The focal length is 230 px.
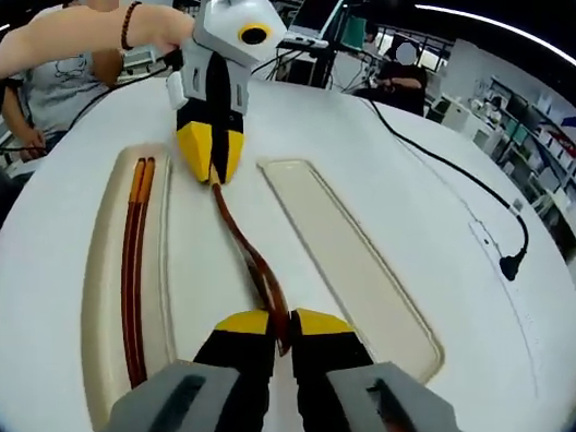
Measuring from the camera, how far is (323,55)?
53.5cm

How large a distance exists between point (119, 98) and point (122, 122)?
0.418 feet

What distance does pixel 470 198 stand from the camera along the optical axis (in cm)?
30.2

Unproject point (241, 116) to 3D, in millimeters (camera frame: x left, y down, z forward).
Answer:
(45, -97, 205)

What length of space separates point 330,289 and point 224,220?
0.09 meters

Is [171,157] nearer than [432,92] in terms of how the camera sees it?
Yes

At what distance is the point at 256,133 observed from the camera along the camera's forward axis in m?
0.27

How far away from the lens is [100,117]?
243mm

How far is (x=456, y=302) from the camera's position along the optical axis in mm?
155

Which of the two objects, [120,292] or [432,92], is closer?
[120,292]

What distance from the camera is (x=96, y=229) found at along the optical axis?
0.377 ft

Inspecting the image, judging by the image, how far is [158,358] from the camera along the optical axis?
0.302 feet

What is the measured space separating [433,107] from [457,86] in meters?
2.17

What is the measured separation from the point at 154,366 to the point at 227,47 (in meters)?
0.25

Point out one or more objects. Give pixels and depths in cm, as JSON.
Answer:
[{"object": "empty tray", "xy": [348, 261], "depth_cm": 16.8}, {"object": "long tray", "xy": [103, 272], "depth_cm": 11.3}, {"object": "wooden spoon", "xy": [250, 261], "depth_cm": 14.7}, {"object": "brown chopsticks", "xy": [133, 272], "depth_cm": 11.9}, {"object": "white table", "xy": [463, 272], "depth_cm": 18.3}]

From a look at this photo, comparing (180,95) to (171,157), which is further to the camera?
(171,157)

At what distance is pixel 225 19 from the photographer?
0.13 metres

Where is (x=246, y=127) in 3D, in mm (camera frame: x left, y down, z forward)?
(55, -115, 279)
